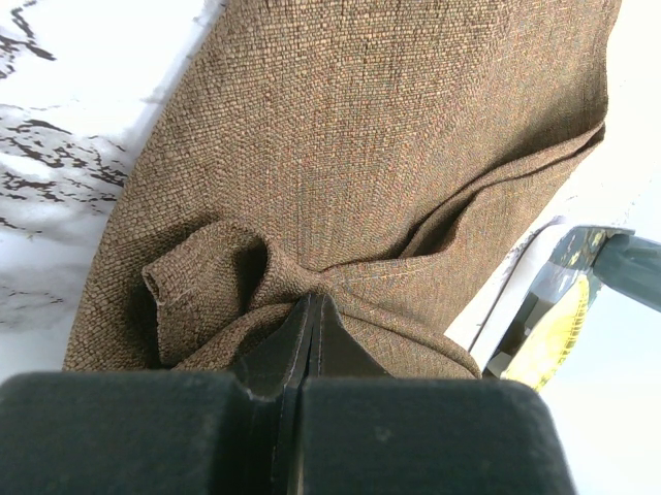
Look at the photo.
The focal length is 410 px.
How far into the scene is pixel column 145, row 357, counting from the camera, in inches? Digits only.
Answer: 4.4
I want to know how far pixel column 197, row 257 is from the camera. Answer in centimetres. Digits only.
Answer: 10.4
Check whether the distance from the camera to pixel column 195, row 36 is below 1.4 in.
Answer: Nope
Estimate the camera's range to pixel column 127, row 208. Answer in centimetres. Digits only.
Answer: 9.0
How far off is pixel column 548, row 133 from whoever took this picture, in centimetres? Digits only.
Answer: 22.2
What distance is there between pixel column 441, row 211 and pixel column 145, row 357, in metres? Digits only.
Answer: 0.136
